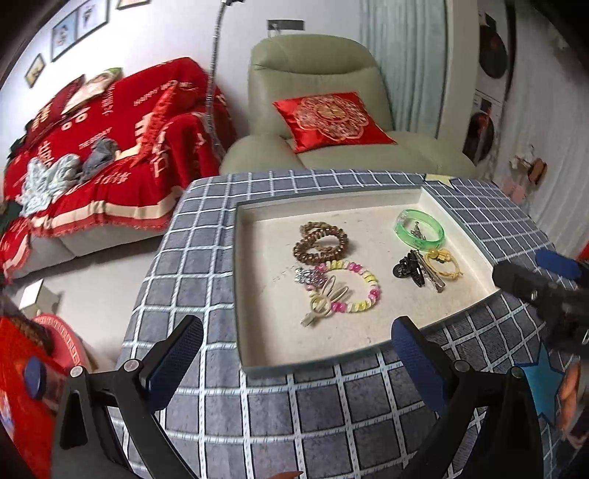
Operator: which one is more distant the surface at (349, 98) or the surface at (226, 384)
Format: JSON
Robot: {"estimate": "surface at (349, 98)"}
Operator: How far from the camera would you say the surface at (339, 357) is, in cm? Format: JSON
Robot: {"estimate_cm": 14.8}
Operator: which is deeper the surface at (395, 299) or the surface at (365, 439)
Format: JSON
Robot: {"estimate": "surface at (395, 299)"}
